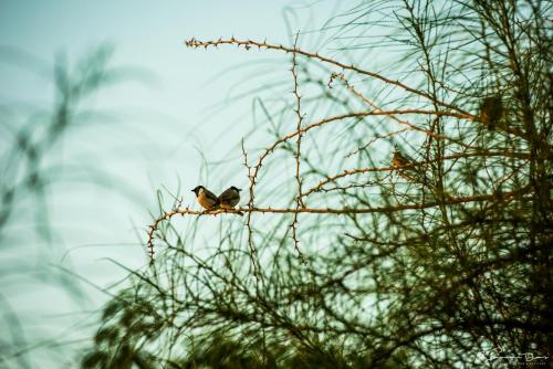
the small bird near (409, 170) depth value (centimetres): 343
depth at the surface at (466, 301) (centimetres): 291
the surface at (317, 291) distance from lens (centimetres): 291
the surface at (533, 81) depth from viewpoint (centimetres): 304
